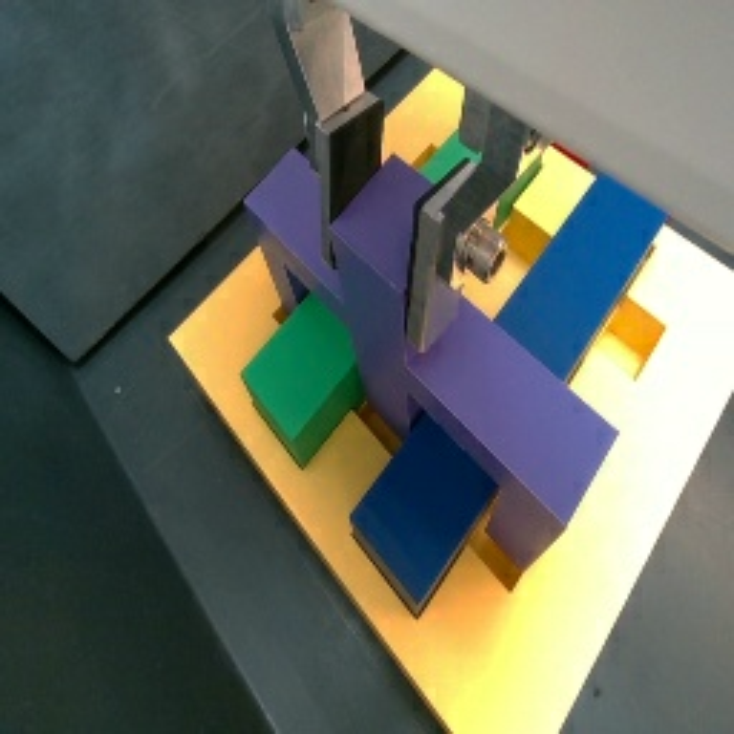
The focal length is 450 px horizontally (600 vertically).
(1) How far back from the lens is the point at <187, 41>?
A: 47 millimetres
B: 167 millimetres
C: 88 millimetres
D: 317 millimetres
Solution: D
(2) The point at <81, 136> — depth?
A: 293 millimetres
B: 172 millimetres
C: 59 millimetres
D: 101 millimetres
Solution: A
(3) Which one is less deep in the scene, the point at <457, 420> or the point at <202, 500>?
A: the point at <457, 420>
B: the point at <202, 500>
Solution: A
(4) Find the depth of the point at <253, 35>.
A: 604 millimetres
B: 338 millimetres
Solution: B
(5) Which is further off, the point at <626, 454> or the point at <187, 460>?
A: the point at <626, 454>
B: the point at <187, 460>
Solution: B
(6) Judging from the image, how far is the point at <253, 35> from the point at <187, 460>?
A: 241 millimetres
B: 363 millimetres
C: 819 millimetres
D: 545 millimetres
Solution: A
